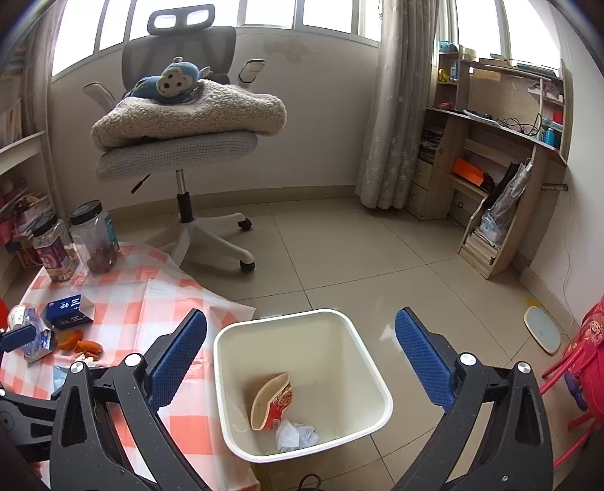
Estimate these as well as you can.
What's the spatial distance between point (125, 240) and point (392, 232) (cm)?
146.3 cm
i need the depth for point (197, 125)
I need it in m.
0.471 m
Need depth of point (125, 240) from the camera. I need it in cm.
99.4 cm
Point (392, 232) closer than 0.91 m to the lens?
no
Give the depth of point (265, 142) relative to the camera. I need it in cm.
122.3 cm
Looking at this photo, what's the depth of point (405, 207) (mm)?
1443 mm
